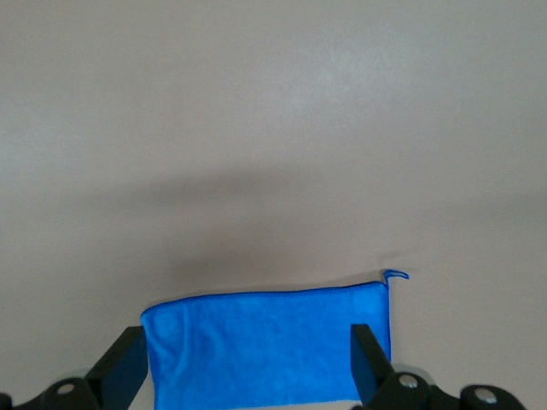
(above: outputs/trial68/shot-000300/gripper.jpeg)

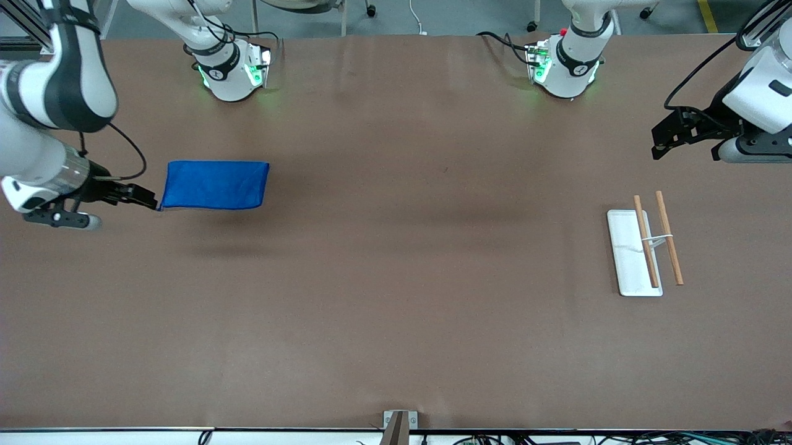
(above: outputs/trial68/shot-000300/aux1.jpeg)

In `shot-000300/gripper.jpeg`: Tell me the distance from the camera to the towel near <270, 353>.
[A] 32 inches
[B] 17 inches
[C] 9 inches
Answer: B
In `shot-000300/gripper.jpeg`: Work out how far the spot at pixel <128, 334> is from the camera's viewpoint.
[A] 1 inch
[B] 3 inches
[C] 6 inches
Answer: C
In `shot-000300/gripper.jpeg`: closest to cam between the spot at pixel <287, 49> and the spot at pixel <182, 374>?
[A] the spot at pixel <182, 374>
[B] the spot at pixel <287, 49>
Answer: B
